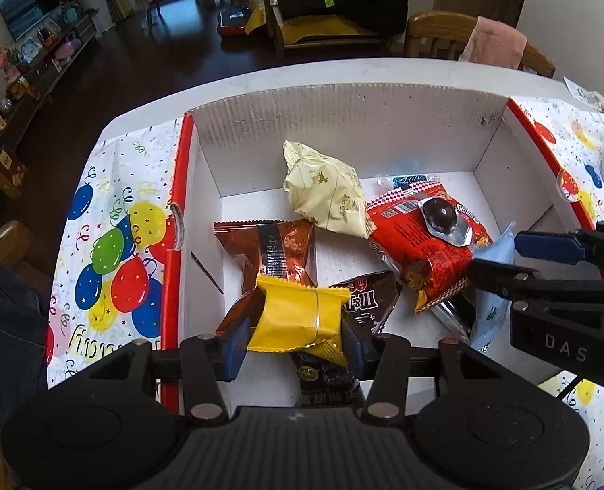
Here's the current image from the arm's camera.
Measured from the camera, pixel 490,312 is 0.170 m away.
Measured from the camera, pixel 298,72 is 0.390 m away.
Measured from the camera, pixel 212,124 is 0.209 m away.
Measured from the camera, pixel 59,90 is 1.937 m away.
